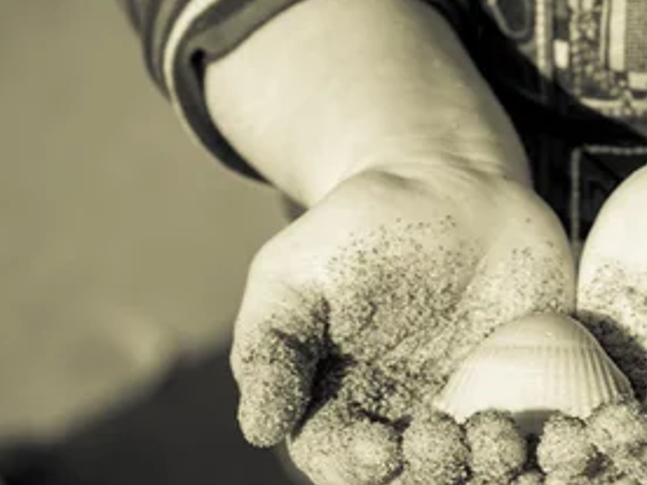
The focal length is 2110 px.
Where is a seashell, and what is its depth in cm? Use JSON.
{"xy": [535, 373], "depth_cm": 41.8}
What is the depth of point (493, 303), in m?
0.45
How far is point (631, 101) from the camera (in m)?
0.50
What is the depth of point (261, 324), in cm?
41.9
